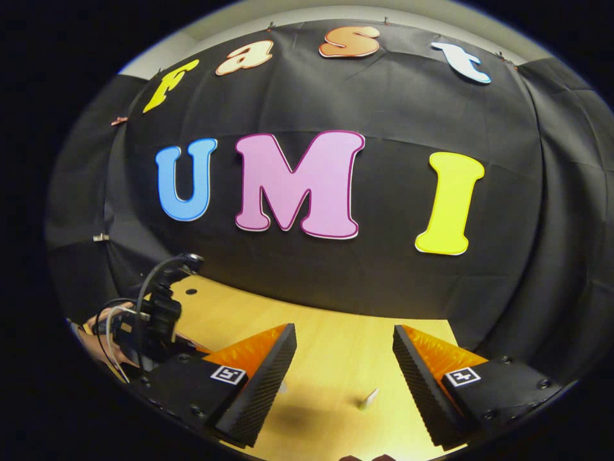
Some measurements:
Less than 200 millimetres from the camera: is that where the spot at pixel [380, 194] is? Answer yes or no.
No.
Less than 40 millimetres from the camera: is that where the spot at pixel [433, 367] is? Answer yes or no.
No.
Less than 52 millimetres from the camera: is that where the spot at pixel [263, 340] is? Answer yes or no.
No.
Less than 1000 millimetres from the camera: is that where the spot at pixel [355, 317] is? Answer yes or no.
Yes.
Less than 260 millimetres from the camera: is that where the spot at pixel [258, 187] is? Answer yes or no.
No.
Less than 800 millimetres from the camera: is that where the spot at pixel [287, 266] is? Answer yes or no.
Yes.
